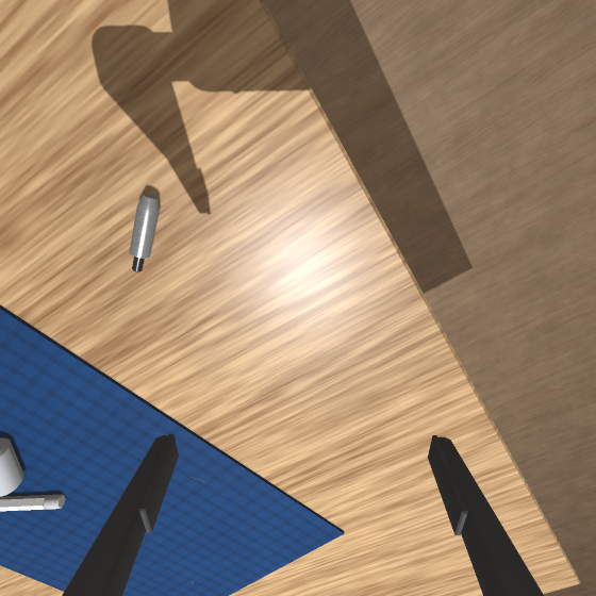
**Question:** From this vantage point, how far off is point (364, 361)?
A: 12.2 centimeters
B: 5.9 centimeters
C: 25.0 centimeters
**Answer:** C

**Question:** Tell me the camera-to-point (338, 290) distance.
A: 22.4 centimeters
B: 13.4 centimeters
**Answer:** A

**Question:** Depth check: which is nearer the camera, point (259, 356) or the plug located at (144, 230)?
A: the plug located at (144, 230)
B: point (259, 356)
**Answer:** A

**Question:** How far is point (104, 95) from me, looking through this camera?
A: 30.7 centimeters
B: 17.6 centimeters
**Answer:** B

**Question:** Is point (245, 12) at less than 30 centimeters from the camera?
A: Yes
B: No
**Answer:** A

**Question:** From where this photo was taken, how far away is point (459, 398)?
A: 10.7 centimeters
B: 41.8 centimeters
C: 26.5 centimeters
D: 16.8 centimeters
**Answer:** C

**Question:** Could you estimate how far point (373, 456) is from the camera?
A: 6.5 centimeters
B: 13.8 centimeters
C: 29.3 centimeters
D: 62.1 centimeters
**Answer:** C

